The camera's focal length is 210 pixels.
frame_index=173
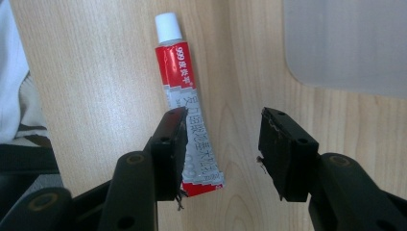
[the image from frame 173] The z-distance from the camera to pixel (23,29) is 13.1 centimeters.
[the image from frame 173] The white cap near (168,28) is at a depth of 12.6 centimeters.
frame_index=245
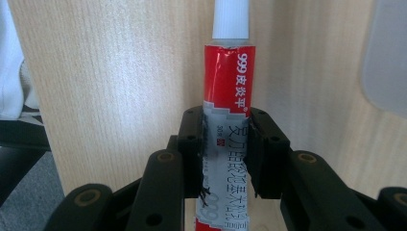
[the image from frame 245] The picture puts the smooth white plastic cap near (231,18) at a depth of 7.8 centimeters.
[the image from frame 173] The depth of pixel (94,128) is 14.8 centimeters.
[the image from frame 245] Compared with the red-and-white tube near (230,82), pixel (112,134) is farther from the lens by 3.7 centimeters.
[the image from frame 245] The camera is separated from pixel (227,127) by 8.7 centimeters.
